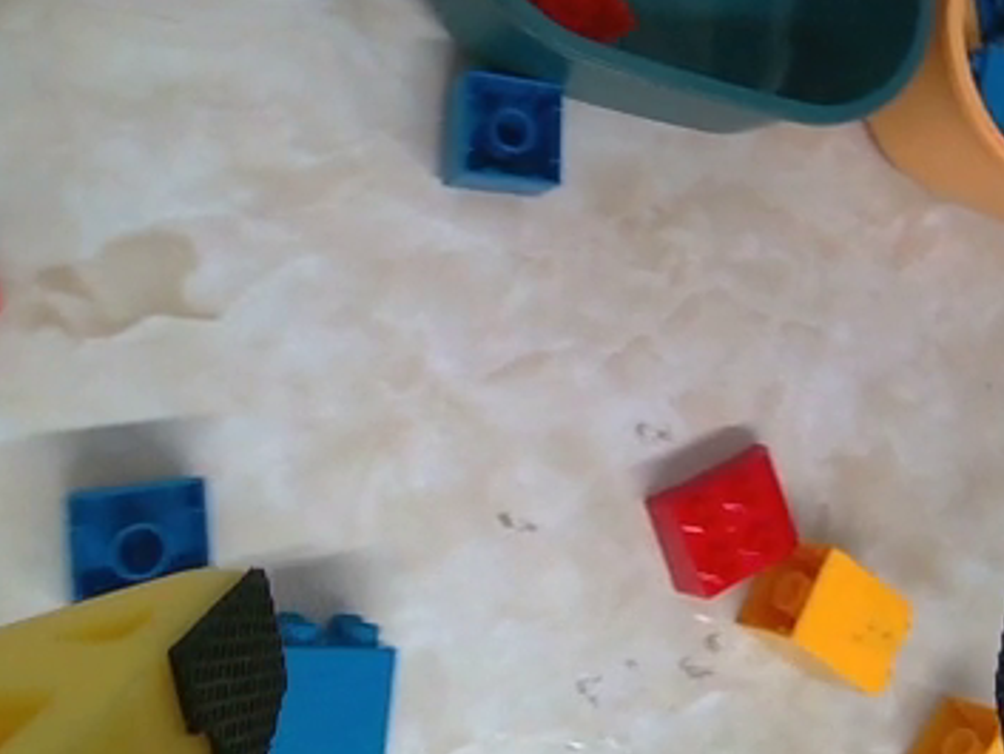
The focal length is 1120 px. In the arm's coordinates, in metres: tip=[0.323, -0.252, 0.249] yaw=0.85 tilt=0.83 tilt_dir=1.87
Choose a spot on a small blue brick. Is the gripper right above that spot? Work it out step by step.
Small blue brick: at (135, 533)
Where the gripper would land: (204, 527)
Offset right in the picture: about -0.016 m
Offset up in the picture: about -0.002 m
Picture right, in the arm's axes = (cos(yaw), sin(yaw)) = (cos(0.85), sin(0.85)) = (0.660, 0.751)
Picture up, in the arm's axes = (-sin(yaw), cos(yaw)) = (-0.751, 0.660)
Move = offset right * picture right + offset up * picture up = -0.016 * (0.660, 0.751) + (-0.002) * (-0.751, 0.660) = (-0.009, -0.013) m
Target = tip + move = (0.323, -0.252) + (-0.009, -0.013) = (0.314, -0.265) m
Distance to move = sqrt((-0.009)^2 + (-0.013)^2) = 0.016 m
Lined up (within 0.02 m)? 0.016 < 0.02, so yes
